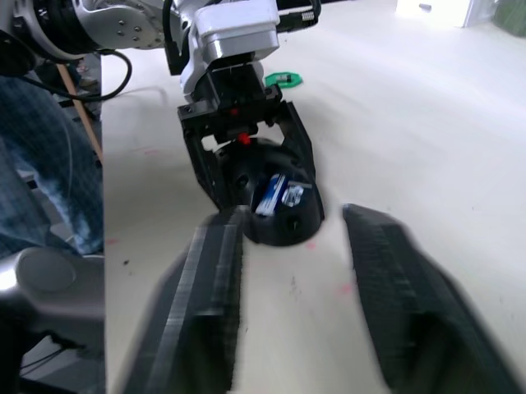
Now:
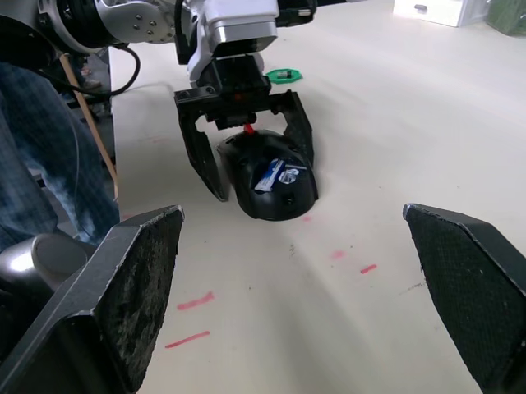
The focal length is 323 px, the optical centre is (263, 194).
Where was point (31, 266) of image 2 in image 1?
[14, 284]
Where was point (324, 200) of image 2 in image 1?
[330, 221]
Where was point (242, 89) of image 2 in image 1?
[240, 100]
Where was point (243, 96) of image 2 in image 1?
[240, 108]
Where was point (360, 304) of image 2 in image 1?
[371, 351]
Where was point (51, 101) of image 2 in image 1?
[43, 101]
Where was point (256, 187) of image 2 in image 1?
[258, 210]
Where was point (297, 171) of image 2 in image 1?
[301, 190]
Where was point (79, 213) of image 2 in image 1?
[73, 215]
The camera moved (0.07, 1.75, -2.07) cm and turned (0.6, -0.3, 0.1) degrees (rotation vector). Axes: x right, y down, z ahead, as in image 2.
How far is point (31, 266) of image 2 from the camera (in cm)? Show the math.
Match in image 1: (14, 284)
Lens distortion: small
Without the rotation = (14, 284) rotated by (-0.6, 0.3, -0.1) degrees = (16, 288)
Shift in y = 288 - 266 = 22 px
Pixels from centre = 288 - 194 = 94 px
Depth = (focal length * move down - pixels from centre * move ahead) / shift = (323 * 1.75 - 94 * (-2.07)) / 22 = (565.25 - (-194.58)) / 22 = 759.83 / 22 = 34.5 cm
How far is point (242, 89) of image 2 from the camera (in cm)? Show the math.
Match in image 1: (240, 100)
Lens distortion: small
Without the rotation = (240, 100) rotated by (-0.6, 0.3, -0.1) degrees = (242, 104)
Shift in y = 104 - 89 = 15 px
Pixels from centre = 104 - 194 = -90 px
Depth = (focal length * move down - pixels from centre * move ahead) / shift = (323 * 1.75 - (-90) * (-2.07)) / 15 = (565.25 - 186.3) / 15 = 378.95 / 15 = 25.3 cm
